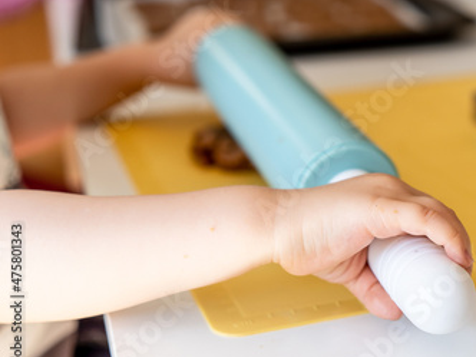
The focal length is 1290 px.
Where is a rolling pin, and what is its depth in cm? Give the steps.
Position in the image: (319, 161)
Edges: (207, 35), (465, 324)
Apparent size = sqrt((465 - 207)^2 + (324 - 35)^2) = 387 px
Real size ≈ 23.2 cm
Distance = focal length * real size / apparent size = 1290 * 23.2 / 387 = 77.3 cm
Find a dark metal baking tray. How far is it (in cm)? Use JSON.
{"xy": [427, 7], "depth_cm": 120.7}
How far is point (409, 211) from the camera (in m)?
0.666
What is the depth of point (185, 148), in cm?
91.0
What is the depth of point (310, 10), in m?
1.228
